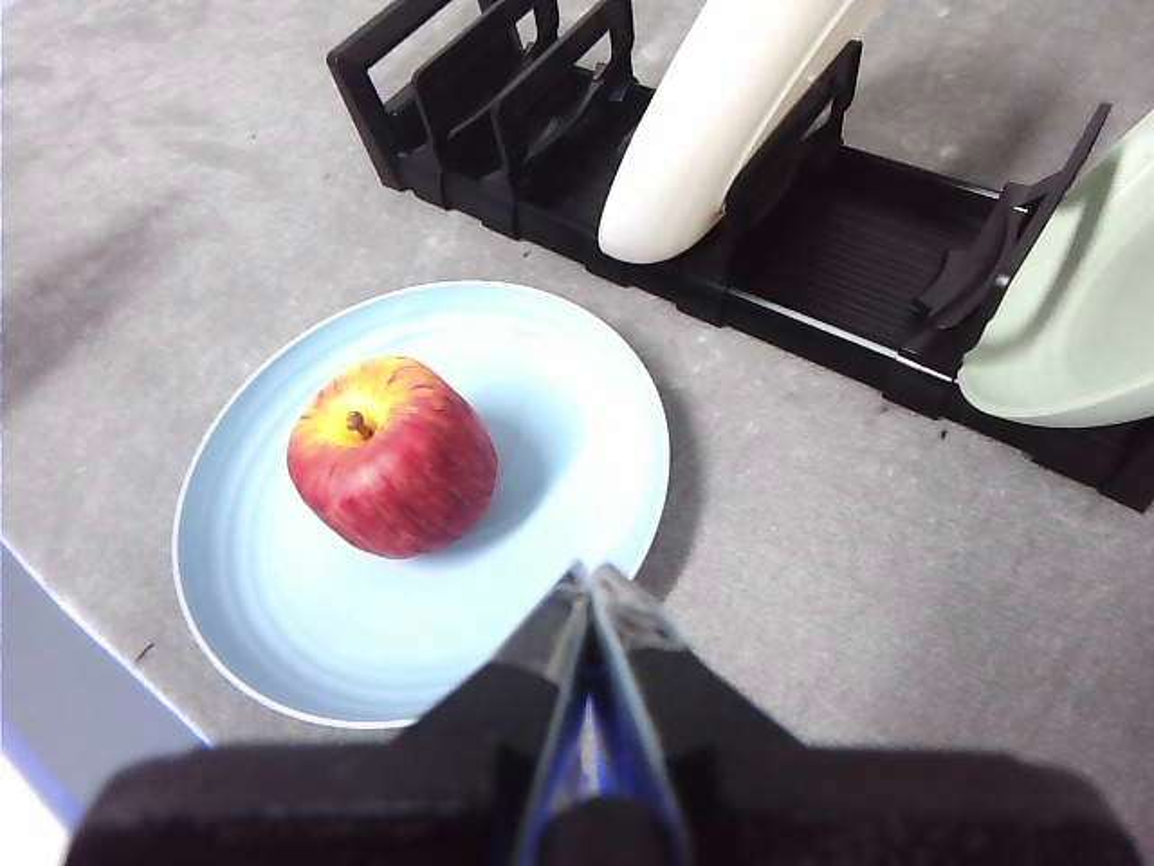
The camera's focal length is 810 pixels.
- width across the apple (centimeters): 8
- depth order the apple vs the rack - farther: rack
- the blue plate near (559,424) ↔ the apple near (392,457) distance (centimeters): 9
